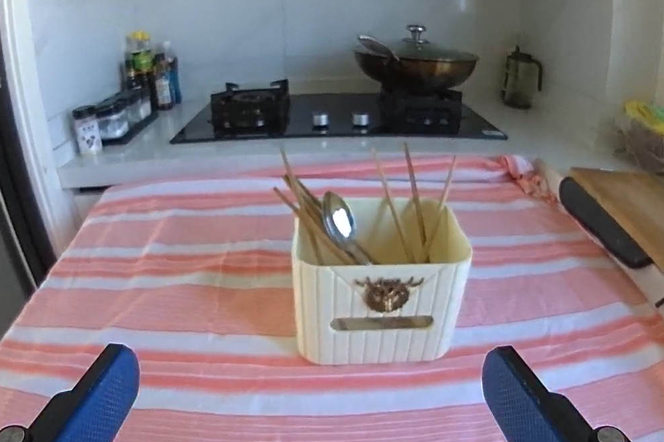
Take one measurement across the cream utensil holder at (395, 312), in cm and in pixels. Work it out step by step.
Physical span ≈ 15.3 cm
Edge pixels: (294, 283), (467, 277)
Apparent span = √((467 − 294)² + (283 − 277)²) = 173 px
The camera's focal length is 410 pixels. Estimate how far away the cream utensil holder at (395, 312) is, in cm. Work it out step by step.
Depth = focal length × physical span ÷ apparent span = 410 × 15.3 ÷ 173 = 36.3 cm
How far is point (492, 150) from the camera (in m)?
0.766
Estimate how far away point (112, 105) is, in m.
0.866
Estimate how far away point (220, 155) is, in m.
0.773
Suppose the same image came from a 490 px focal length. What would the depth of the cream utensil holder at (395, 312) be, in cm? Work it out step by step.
Depth = focal length × physical span ÷ apparent span = 490 × 15.3 ÷ 173 = 43.3 cm
